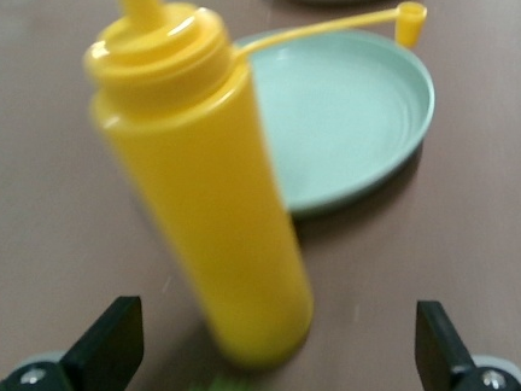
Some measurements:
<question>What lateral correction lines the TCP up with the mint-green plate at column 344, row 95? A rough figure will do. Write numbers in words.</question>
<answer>Right: thirty-five millimetres.</answer>
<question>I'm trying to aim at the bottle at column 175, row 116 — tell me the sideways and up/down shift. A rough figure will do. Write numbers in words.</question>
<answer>Left: twenty-six millimetres and up: seventy millimetres.</answer>
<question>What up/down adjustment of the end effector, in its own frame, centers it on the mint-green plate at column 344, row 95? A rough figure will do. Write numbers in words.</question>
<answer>Up: seventy millimetres.</answer>
